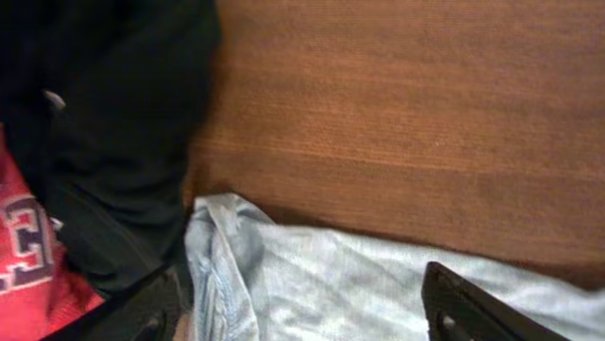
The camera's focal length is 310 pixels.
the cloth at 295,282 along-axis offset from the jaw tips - 61 millimeters.
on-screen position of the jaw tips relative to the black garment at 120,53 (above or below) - Below.
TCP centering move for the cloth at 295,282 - 4 millimeters left, 64 millimeters down.
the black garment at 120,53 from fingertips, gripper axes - 99 millimeters left, 57 millimeters up, 106 millimeters forward.
